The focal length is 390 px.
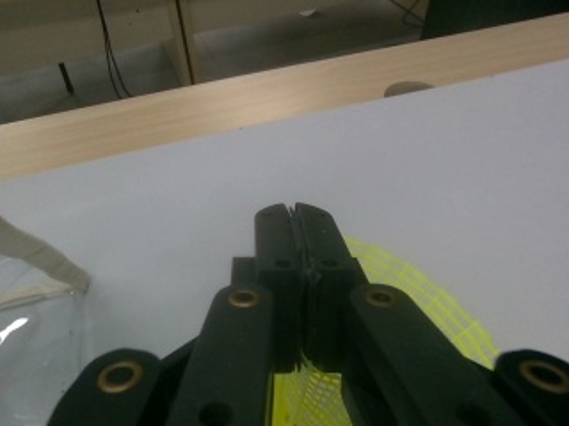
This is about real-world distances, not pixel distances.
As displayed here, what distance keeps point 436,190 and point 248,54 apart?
1.62 meters

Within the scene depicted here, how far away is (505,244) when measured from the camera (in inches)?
8.13

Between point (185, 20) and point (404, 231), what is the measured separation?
50.11 inches

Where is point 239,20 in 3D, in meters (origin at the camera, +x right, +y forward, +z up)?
(-0.159, 1.323, 0.671)

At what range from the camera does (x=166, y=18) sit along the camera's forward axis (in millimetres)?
1217

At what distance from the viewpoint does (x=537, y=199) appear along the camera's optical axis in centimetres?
22.7

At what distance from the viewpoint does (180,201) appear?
222 mm

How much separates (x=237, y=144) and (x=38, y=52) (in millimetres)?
1238

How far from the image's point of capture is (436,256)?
0.20 m

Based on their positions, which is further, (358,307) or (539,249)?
(539,249)

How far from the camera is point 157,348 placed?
0.546 feet

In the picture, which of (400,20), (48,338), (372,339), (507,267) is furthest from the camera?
(400,20)

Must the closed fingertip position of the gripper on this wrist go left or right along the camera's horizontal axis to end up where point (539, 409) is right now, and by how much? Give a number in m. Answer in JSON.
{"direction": "right", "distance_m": 0.035}

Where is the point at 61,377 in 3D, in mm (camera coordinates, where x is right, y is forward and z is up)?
(-96, 156, -71)

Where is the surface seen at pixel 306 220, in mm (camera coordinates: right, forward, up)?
(6, 116, -2)

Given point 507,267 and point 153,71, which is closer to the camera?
point 507,267

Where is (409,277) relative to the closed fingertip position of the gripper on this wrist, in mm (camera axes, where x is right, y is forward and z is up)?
(59, 79, -25)

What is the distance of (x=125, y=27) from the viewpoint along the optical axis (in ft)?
3.88

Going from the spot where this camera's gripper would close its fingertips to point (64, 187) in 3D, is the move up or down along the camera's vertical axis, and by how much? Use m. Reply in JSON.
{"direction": "up", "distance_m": 0.023}

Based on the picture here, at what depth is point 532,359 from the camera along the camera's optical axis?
66 millimetres

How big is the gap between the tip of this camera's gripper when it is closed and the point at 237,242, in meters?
0.10

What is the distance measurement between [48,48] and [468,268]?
4.487 feet

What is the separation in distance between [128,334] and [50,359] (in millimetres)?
35

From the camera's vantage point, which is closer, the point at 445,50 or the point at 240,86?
the point at 240,86

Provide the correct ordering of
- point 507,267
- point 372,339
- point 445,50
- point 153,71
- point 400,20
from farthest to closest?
point 400,20 > point 153,71 > point 445,50 > point 507,267 > point 372,339

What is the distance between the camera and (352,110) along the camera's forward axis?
28.0cm

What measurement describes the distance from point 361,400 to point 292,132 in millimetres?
209
